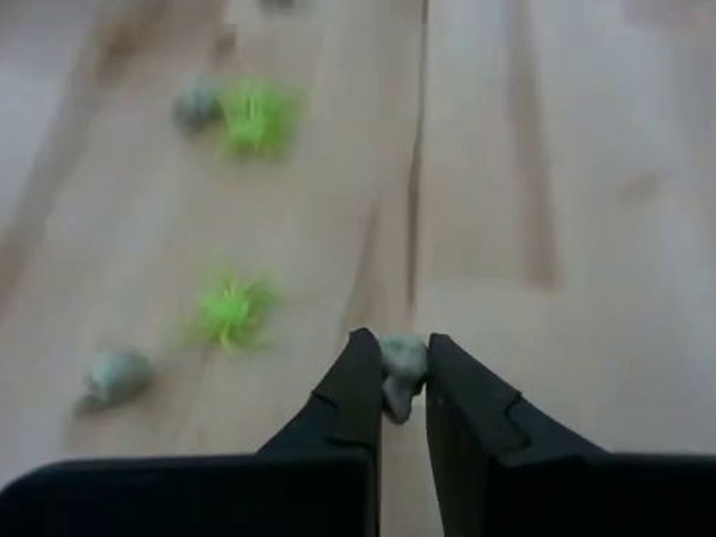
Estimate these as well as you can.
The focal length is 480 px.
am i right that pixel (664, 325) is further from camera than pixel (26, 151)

No.

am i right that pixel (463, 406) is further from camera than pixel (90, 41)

No.

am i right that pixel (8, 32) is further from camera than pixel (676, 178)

Yes.

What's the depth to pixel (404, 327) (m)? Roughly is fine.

The distance between the camera and pixel (404, 327) comes out to 0.14 m.

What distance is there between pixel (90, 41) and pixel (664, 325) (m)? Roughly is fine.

The distance separating pixel (90, 41) and pixel (664, 325) is roughly 0.24 m.

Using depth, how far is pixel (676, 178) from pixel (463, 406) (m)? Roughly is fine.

As the crow flies, pixel (676, 178) to pixel (463, 406) is 0.14 m.

